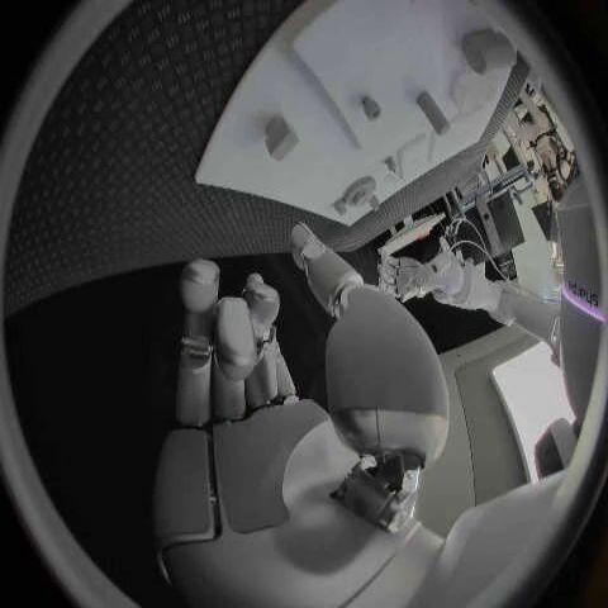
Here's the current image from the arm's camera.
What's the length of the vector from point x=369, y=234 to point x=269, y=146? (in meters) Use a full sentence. The 3D distance between point x=369, y=234 and point x=269, y=146 comes to 0.639 metres.
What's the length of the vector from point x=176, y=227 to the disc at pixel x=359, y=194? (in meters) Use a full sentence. The 3D distance between point x=176, y=227 and the disc at pixel x=359, y=194 comes to 0.265 metres.
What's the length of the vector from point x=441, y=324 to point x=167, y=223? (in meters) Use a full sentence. The 3D distance between point x=441, y=324 and point x=167, y=223 comes to 3.209 metres.
